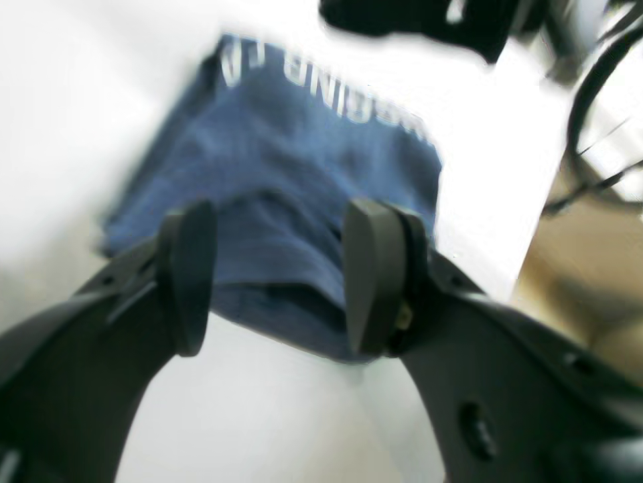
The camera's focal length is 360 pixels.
Please tell me the depth of pixel (x=79, y=239) as seen from the camera. Measure in centimetres.
Approx. 19.5 centimeters.

Need the camera-distance difference: pixel (x=494, y=98) minus pixel (x=604, y=424). Measure in centimetres.
Approx. 45.3 centimeters.

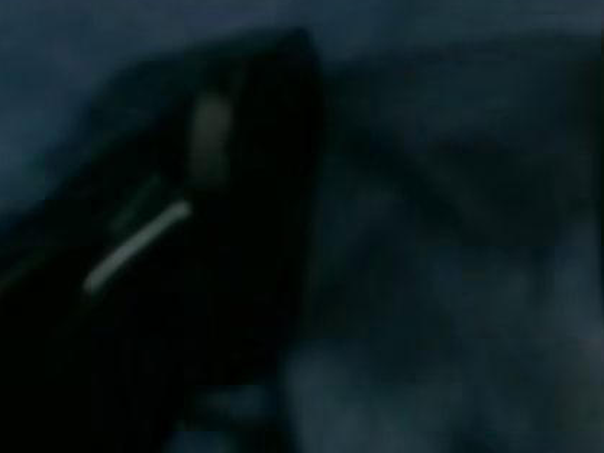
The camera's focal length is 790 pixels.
Please tell me the depth of pixel (x=349, y=80) as seen from the camera. Measure in centimetres.
Approx. 11.2 centimeters.

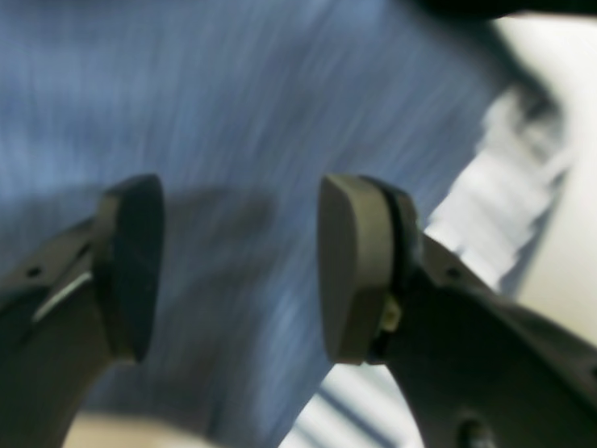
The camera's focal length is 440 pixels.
Please tell me the depth of pixel (x=104, y=119) as seen from the camera. Measure in centimetres.
Approx. 15.5 centimeters.

